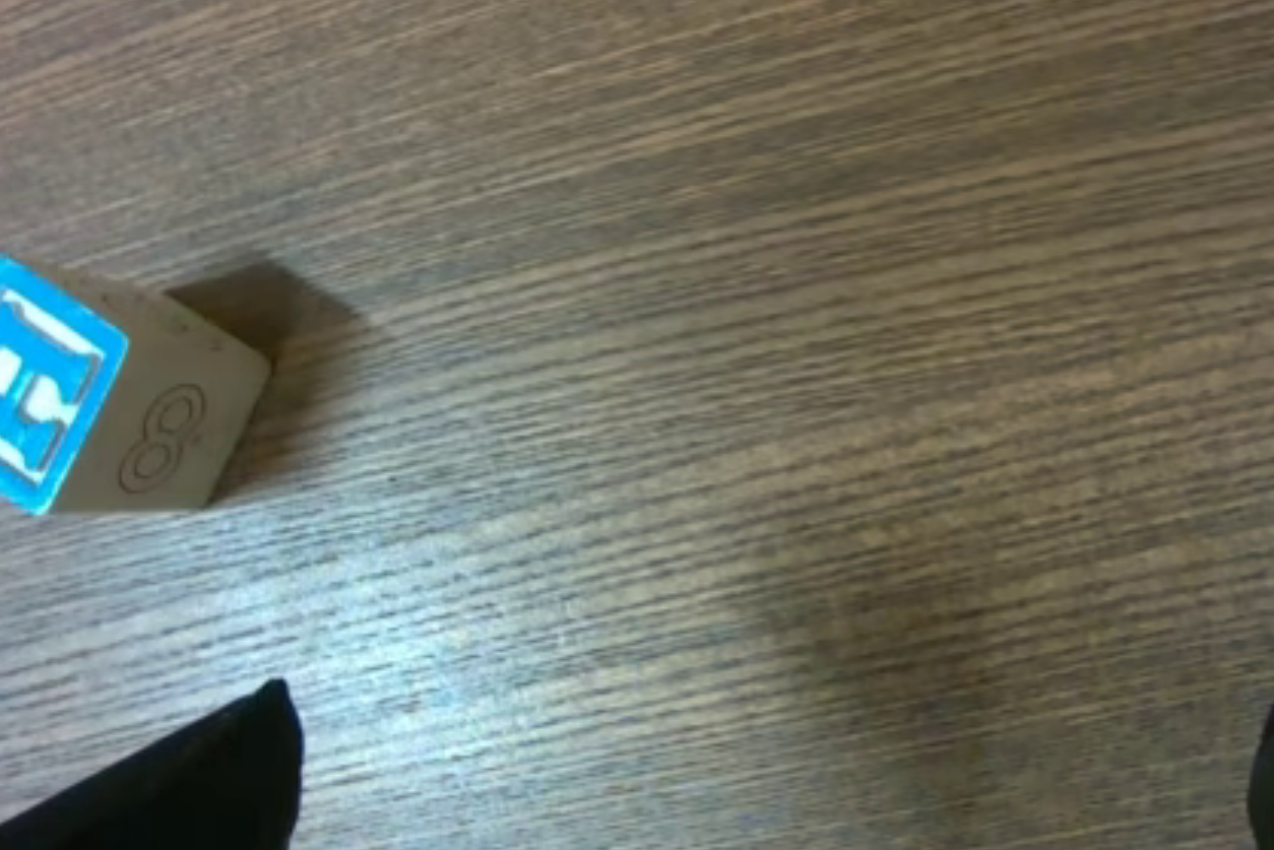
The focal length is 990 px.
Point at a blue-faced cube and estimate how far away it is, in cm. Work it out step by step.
Pixel: (92, 388)
Opposite edges: (33, 509), (142, 291)
Size in the image = sqrt((142 - 33)^2 + (509 - 291)^2) = 244 px
Actual size ≈ 3.6 cm
Distance = focal length * actual size / size in the image = 990 * 3.6 / 244 = 14.6 cm
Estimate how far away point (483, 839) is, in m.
0.15
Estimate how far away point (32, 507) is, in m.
0.14
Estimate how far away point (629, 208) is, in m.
0.16
